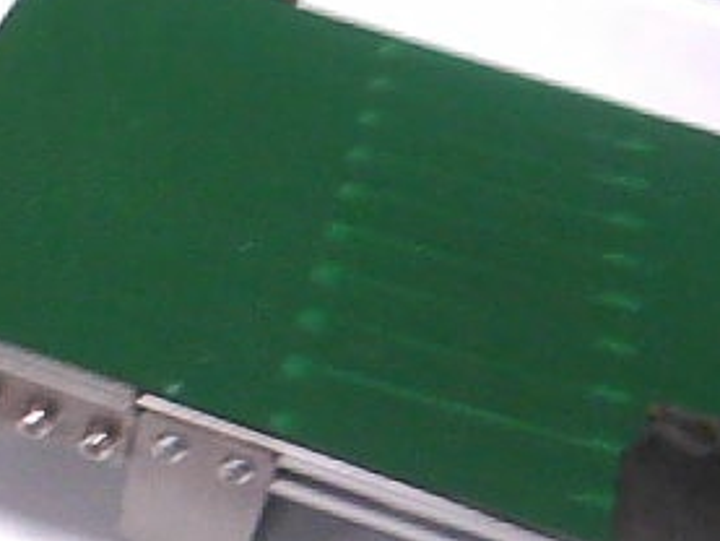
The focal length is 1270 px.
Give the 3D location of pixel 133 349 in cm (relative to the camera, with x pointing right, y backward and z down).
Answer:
(-5.2, -29.1, 1.8)

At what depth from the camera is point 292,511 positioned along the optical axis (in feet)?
1.162

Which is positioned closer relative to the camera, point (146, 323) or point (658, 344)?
point (146, 323)

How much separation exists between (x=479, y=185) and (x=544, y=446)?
7.9 cm

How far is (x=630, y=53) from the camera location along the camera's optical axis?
0.505 m

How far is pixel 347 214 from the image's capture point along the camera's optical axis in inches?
13.05

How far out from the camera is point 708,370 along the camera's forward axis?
1.072 ft

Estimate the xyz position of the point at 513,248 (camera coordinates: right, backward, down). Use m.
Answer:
(0.040, -0.337, -0.006)

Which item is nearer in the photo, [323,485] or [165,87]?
[323,485]

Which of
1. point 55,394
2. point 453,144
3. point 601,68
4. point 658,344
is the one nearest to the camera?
point 55,394

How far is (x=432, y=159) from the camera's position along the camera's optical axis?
0.350m

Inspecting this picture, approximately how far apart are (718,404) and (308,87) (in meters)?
0.137

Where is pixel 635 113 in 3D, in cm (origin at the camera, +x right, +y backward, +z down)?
(8.1, -37.9, -4.6)

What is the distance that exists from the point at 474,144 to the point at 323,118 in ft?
0.141

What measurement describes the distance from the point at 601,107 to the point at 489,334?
94 millimetres

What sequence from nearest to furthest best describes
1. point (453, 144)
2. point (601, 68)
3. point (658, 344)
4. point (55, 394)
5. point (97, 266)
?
point (55, 394) < point (97, 266) < point (658, 344) < point (453, 144) < point (601, 68)

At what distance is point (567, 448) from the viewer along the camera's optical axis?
0.992ft

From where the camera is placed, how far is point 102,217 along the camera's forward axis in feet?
1.028

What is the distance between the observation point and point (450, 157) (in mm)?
353

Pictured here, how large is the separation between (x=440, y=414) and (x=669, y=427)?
0.603 ft

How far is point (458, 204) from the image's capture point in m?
0.343

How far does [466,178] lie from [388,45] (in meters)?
0.053

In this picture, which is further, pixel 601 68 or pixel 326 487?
pixel 601 68
